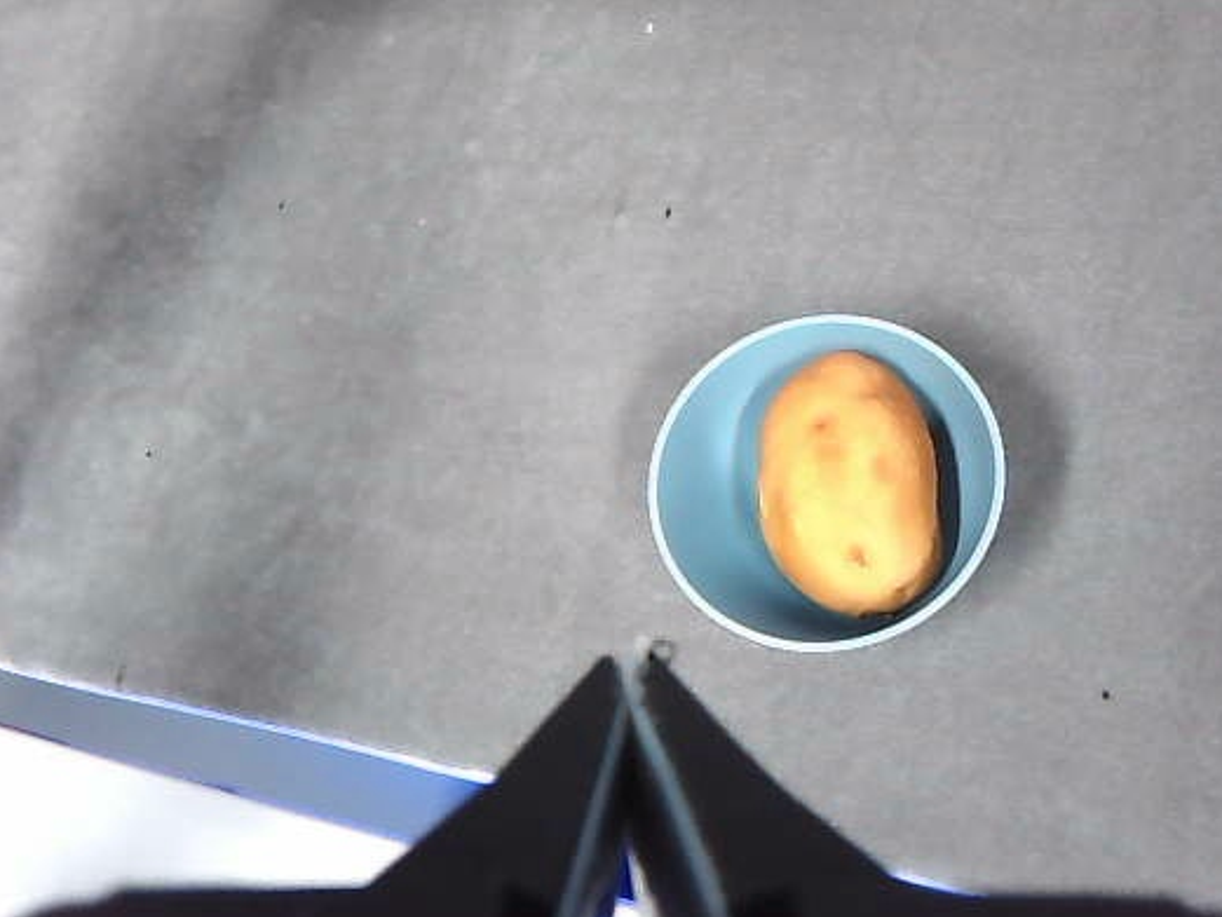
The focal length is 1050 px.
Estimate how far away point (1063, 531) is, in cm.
38.3
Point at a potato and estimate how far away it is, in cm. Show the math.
Pixel: (852, 533)
Endpoints: (839, 352), (856, 612)
Size in the image = sqrt((856 - 839)^2 + (612 - 352)^2) = 261 px
True size: about 9.0 cm
Depth = focal length * true size / size in the image = 1050 * 9.0 / 261 = 36.2 cm
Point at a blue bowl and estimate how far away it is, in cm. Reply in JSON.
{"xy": [700, 491], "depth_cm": 39.7}
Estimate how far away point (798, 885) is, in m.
0.079
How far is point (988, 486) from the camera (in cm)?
34.9
